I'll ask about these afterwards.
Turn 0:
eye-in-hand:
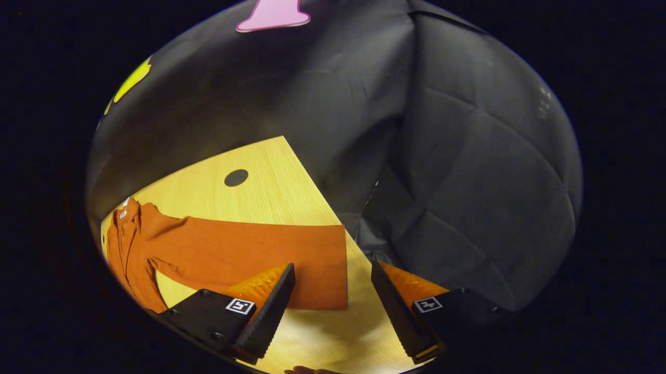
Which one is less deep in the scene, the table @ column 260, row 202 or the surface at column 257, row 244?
The surface at column 257, row 244 sits closer.
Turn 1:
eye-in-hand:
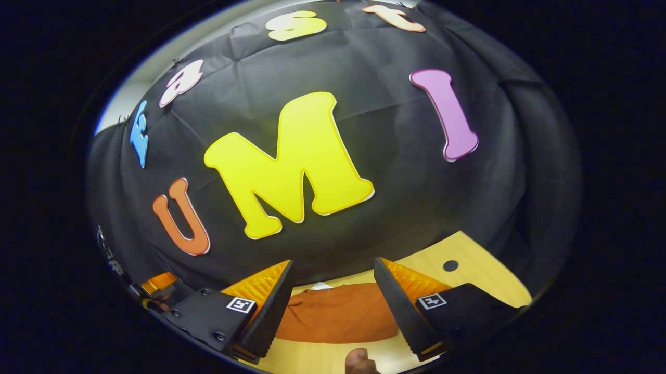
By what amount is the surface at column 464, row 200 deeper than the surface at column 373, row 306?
Depth difference is 103 mm.
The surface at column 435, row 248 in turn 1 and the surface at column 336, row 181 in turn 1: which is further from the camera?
It's the surface at column 435, row 248 in turn 1.
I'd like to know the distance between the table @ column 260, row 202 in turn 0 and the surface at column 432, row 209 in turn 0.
That's roughly 450 mm.
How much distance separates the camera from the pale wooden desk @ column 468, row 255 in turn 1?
Estimated at 399 mm.
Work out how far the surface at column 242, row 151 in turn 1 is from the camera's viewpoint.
Depth: 356 mm.
